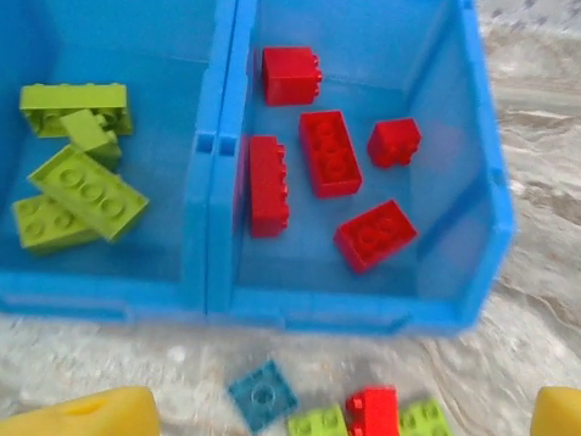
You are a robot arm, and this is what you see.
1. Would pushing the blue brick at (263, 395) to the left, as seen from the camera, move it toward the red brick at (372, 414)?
no
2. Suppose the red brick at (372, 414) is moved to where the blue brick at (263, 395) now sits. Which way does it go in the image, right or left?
left
